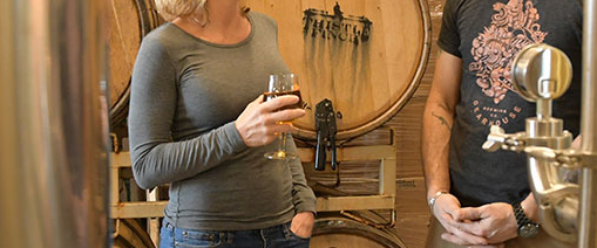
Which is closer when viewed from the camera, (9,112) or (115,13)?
(9,112)

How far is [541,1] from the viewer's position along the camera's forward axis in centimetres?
228

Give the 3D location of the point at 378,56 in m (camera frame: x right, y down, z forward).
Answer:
(0.30, -0.26, 3.09)

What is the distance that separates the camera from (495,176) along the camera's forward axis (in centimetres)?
241

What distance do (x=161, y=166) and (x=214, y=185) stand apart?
0.50 feet

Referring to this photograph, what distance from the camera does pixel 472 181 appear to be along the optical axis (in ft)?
8.14

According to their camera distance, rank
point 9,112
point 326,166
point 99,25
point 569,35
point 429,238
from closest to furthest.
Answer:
point 9,112 → point 99,25 → point 569,35 → point 429,238 → point 326,166

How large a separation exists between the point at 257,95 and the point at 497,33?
727 millimetres

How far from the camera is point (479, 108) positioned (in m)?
2.44

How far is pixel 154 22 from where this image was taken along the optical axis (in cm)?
293

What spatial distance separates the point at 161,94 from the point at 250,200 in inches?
15.0

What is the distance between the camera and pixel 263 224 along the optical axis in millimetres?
2271

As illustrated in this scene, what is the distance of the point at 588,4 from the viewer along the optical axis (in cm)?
72

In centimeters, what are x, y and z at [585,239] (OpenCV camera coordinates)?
(25, 10, 73)

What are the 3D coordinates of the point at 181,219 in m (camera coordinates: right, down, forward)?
(-0.32, 0.26, 2.25)

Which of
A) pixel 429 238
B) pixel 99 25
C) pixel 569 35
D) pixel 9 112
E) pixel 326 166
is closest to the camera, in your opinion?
pixel 9 112

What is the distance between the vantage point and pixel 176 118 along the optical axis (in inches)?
89.5

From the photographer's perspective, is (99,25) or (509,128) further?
(509,128)

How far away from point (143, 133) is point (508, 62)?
41.7 inches

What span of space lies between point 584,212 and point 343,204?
94.1 inches

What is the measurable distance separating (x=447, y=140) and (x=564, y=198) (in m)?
1.81

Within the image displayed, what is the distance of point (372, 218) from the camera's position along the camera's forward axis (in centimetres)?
349

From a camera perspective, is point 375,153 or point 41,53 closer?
point 41,53
